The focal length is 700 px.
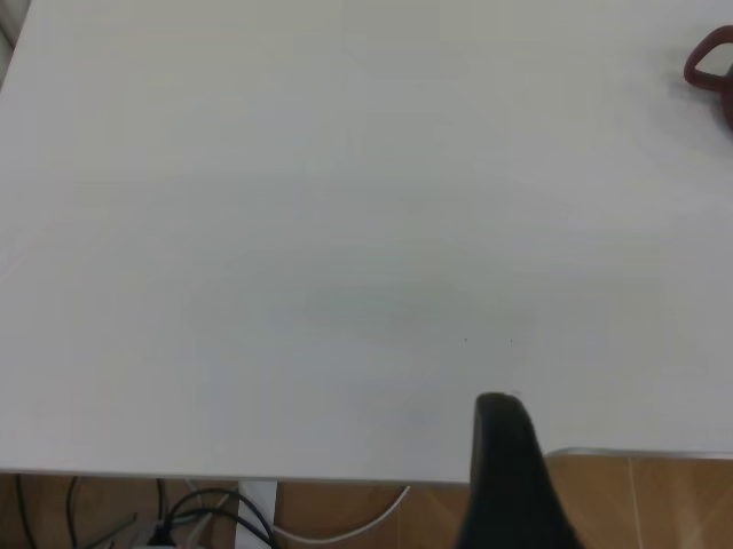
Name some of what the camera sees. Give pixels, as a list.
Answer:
- red cup (728, 101)

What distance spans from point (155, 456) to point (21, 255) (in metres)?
0.20

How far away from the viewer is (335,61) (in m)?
0.61

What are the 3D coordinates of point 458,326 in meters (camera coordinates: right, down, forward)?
(0.061, 0.032, 0.508)

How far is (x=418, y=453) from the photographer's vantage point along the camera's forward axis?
0.47 metres

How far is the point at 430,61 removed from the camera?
2.004 ft

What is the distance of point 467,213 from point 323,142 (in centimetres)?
13.4

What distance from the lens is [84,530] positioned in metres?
1.38

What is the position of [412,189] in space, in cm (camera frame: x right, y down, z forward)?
(3.1, -7.5, 55.8)

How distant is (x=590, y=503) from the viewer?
1314mm

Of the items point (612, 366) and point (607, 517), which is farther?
point (607, 517)

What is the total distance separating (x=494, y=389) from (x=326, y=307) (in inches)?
5.28

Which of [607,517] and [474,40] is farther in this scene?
[607,517]

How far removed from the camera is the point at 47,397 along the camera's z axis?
49.3 centimetres

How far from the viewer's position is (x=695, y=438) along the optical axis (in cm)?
47.1

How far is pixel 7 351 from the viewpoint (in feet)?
1.67

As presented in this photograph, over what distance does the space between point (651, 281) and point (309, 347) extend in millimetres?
255

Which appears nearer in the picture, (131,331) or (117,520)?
(131,331)
